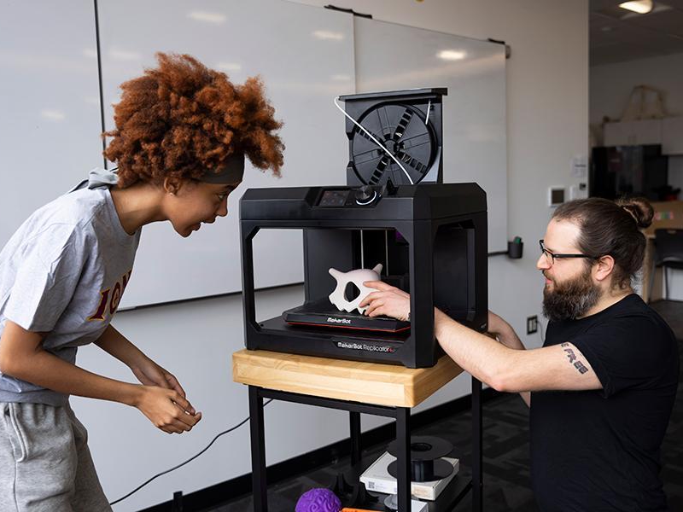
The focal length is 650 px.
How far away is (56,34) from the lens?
2.04 m

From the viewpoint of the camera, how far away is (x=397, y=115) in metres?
1.46

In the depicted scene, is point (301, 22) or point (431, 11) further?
point (431, 11)

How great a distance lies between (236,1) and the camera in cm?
242

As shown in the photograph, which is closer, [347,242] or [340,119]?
[347,242]

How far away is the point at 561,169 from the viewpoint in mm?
3999

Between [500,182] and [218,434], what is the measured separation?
2017 mm

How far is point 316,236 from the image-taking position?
1553mm

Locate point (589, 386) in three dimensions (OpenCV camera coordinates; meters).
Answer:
(0.51, 0.27, 1.32)

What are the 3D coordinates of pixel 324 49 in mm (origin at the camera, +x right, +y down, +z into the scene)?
(-68, -850, 2702)

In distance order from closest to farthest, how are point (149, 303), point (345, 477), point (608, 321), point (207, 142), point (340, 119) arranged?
point (207, 142)
point (608, 321)
point (345, 477)
point (149, 303)
point (340, 119)

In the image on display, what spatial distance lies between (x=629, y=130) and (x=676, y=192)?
87 centimetres

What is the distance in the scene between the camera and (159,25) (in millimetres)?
2245

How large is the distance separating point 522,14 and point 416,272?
297cm

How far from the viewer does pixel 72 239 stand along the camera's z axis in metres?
1.10

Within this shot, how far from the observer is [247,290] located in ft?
4.60

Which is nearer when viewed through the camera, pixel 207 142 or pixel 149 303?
pixel 207 142

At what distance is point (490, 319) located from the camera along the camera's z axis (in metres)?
1.65

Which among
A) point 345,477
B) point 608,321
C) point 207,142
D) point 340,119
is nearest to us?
point 207,142

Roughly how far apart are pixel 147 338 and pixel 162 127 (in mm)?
1326

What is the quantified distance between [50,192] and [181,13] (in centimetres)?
77

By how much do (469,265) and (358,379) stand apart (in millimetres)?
375

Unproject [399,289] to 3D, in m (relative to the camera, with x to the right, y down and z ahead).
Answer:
(0.12, 0.07, 1.33)
